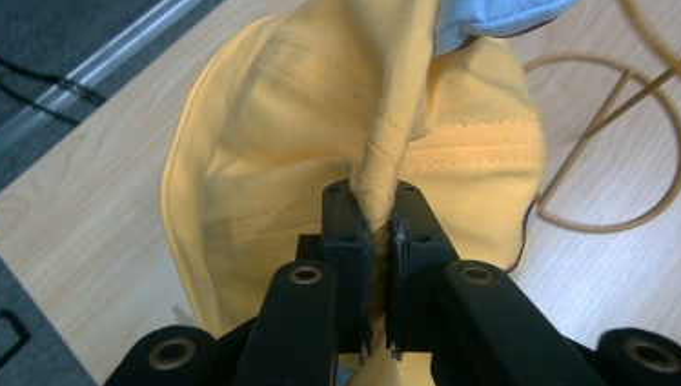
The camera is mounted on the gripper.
How far is pixel [142, 217] located from pixel [516, 193]?
Options: 30.0 cm | 17.4 cm
30.0 cm
What is the distance between the camera and pixel [164, 148]?
Options: 16.7 cm | 3.8 cm | 34.7 cm | 8.0 cm
34.7 cm
Ranking pixel [556, 366] and pixel [250, 266] by distance from the camera, which comes out farther?
Options: pixel [250, 266] | pixel [556, 366]
pixel [250, 266]
Figure out whether pixel [81, 366] or pixel [516, 193] is nearer the camera.
Options: pixel [81, 366] | pixel [516, 193]
pixel [516, 193]
Give me the direct distance from pixel [164, 148] to pixel [81, 366].
Options: 83.6 cm | 41.4 cm | 20.5 cm
83.6 cm
